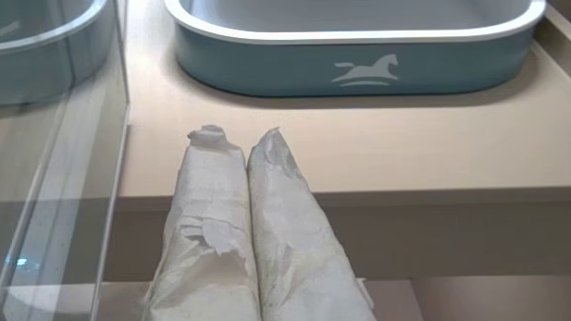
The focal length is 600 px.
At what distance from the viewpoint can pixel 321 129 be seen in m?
0.51

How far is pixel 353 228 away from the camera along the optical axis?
0.47 metres

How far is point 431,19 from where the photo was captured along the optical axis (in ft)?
2.24

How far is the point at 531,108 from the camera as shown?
549 mm

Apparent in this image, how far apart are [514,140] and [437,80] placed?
8.3 cm

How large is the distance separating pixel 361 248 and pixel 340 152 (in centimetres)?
7.7

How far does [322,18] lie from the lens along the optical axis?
687 mm

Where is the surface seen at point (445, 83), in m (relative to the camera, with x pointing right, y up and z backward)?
(0.136, 0.065, -0.556)

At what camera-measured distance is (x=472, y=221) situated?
484 millimetres

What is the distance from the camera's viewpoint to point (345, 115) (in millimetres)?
530

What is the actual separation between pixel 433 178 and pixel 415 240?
0.05 m

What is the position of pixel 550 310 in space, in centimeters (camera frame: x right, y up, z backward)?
(25.8, -15.0, -63.1)

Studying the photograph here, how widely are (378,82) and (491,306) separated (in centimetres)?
35.7

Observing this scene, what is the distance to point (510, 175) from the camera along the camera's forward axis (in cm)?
47.3

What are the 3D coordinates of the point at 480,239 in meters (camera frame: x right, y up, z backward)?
(0.151, -0.063, -0.499)

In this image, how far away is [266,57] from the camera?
1.724 ft
